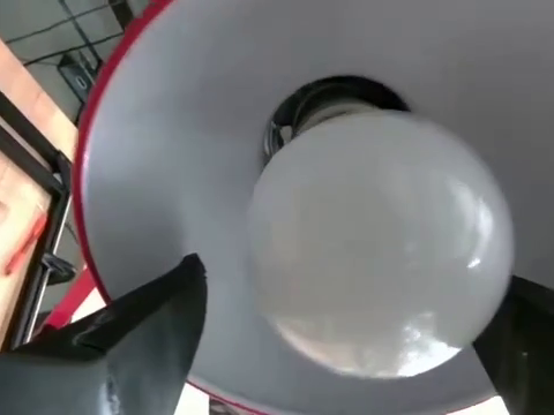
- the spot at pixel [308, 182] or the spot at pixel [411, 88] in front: The spot at pixel [308, 182]
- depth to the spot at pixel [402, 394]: 0.107 metres
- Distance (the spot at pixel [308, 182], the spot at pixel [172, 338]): 0.047 metres
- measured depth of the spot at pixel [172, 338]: 0.083 metres
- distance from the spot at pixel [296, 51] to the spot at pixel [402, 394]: 0.099 metres
